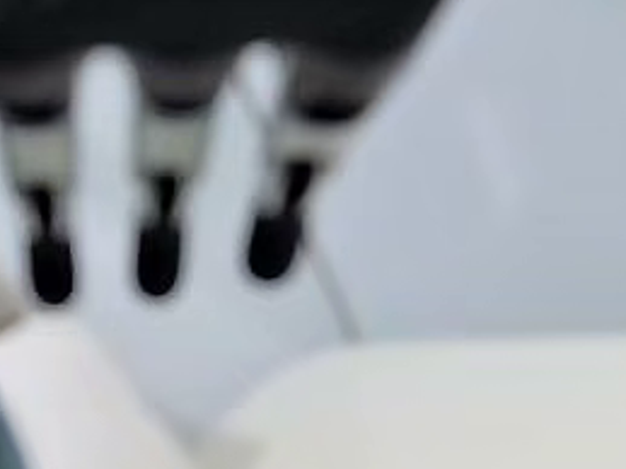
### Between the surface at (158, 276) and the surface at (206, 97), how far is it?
1.7 inches

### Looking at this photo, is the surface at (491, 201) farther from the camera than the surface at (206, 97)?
yes

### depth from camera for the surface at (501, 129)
27.8 inches

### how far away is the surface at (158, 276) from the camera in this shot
5.5 inches

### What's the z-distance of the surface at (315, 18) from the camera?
3.6 inches

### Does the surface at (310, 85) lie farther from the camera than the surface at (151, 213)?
no

